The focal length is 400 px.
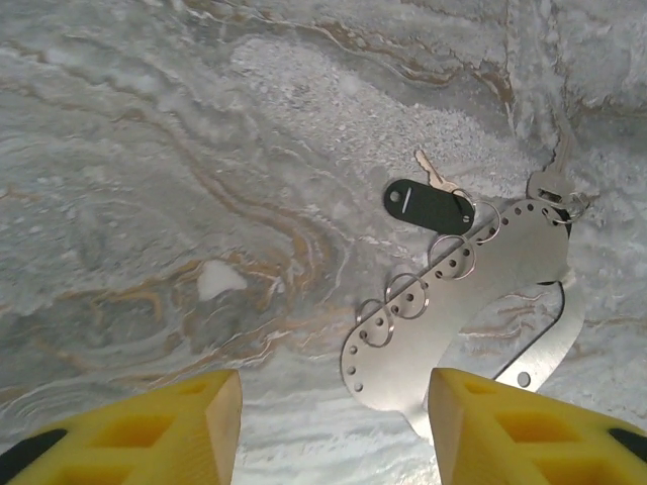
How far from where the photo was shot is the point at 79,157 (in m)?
0.184

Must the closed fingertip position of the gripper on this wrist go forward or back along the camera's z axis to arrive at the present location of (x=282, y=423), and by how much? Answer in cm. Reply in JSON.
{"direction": "forward", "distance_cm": 8.5}

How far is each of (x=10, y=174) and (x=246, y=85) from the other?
0.117m

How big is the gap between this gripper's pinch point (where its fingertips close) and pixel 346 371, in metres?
0.098

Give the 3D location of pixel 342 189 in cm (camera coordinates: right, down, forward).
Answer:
(0.7, -2.8, 20.6)

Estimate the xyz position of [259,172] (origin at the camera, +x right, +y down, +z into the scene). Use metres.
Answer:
(-0.035, -0.036, 0.199)

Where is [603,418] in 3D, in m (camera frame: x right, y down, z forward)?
(0.047, 0.030, 0.066)

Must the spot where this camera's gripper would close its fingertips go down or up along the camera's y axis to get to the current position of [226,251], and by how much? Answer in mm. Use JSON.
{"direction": "up", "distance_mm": 31}

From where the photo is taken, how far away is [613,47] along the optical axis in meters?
0.265

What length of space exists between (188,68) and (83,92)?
2.02 inches

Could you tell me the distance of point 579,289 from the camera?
0.222 metres

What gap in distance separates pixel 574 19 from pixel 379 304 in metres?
0.238

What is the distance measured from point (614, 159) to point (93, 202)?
0.972 feet

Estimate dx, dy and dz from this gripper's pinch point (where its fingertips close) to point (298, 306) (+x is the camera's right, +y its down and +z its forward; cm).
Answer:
(-1.5, -0.5, 9.7)

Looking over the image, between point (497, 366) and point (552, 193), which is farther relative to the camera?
point (552, 193)

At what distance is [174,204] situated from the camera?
0.188m

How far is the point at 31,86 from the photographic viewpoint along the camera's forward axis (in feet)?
0.609

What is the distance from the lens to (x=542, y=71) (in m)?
0.249

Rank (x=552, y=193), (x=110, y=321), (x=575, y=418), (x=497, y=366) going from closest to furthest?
1. (x=575, y=418)
2. (x=110, y=321)
3. (x=497, y=366)
4. (x=552, y=193)

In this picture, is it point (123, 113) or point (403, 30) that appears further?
point (403, 30)

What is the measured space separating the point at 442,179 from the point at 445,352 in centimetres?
9.2

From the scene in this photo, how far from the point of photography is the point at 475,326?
20.5 centimetres

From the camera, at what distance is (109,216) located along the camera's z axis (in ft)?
0.594

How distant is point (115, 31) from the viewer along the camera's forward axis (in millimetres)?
199

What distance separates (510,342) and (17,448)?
20.6 centimetres

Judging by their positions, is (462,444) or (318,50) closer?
(462,444)

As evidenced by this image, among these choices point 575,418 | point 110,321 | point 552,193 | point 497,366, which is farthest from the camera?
point 552,193
